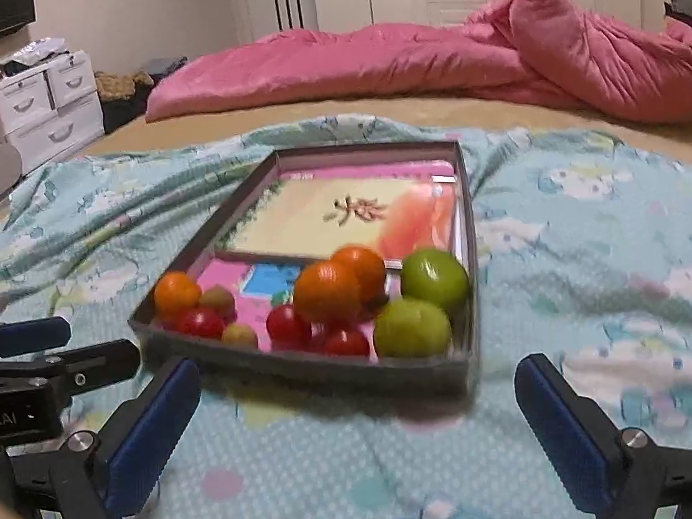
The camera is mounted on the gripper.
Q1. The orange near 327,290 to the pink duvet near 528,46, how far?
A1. 0.675 meters

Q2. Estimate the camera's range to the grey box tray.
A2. 0.185 meters

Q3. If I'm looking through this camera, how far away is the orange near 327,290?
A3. 0.210 meters

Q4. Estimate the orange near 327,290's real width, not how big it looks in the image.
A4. 0.039 meters

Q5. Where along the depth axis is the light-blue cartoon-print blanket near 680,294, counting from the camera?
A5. 0.200 meters

